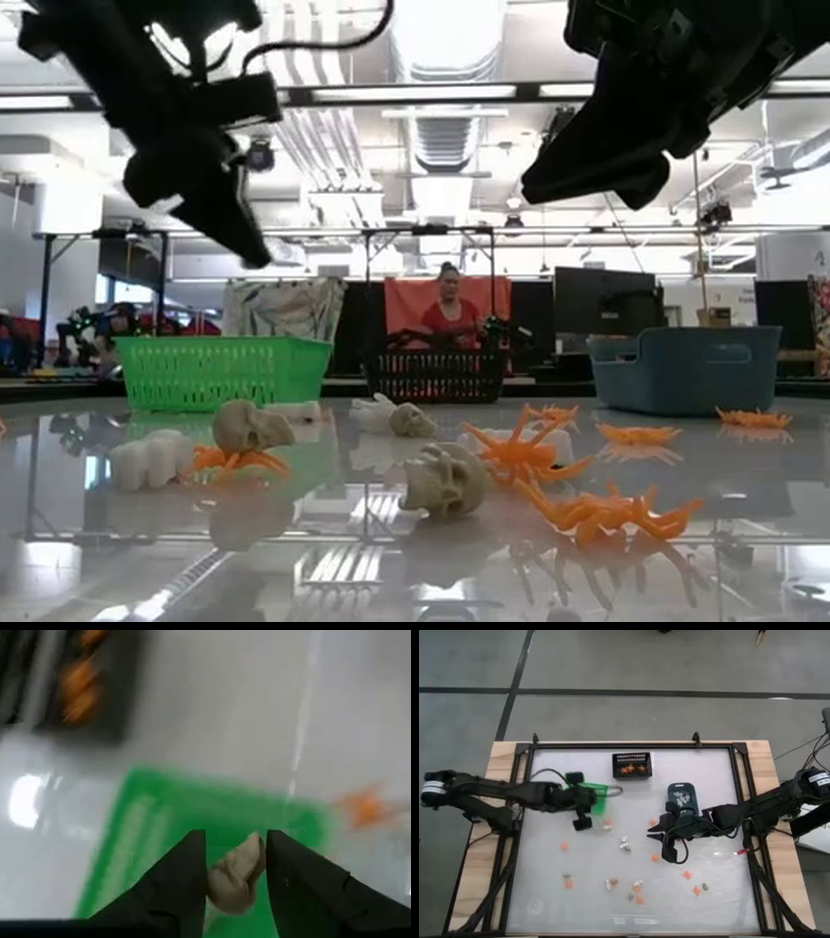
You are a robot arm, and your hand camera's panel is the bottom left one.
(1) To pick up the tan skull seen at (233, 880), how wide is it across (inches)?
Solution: 0.5 in
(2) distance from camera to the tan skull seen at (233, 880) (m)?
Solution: 0.107 m
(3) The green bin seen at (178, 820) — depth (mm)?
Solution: 233 mm
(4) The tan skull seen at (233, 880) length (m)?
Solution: 0.022 m
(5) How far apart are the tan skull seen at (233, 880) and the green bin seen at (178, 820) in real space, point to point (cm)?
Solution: 12.9 cm
